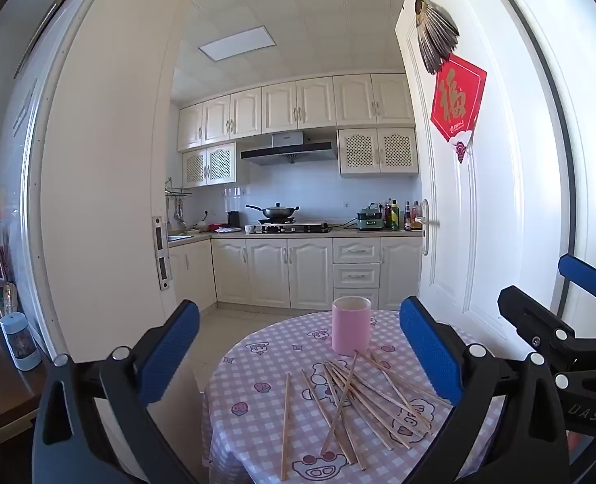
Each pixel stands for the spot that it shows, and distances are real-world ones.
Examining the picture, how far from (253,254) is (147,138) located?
1.952m

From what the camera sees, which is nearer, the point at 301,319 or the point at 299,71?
the point at 301,319

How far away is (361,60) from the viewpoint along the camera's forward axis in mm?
1734

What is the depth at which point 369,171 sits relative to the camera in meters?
2.174

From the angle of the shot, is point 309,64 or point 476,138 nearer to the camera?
point 476,138

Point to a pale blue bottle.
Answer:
(21, 342)

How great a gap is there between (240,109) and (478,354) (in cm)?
271.0

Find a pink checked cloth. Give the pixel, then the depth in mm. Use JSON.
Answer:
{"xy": [259, 368], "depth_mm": 438}

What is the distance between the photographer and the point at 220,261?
2.382 m

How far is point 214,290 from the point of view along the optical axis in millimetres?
2430

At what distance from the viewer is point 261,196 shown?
2.743m

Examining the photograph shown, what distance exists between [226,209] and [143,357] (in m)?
2.954

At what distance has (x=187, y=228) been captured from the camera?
9.099 ft

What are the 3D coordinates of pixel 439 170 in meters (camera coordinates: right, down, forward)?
(0.560, -0.278, 0.841)

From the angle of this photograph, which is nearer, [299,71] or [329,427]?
[329,427]

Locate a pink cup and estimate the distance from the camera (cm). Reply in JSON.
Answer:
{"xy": [351, 325], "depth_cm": 45.9}

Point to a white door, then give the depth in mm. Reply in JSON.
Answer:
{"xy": [460, 223], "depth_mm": 700}

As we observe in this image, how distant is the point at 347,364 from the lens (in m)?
0.440

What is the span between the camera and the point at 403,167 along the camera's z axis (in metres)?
2.089

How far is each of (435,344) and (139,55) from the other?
54.3 cm

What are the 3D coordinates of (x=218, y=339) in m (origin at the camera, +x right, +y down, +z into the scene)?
(-0.633, 0.784, 1.811)

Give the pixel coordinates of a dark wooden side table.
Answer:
(1, 384)
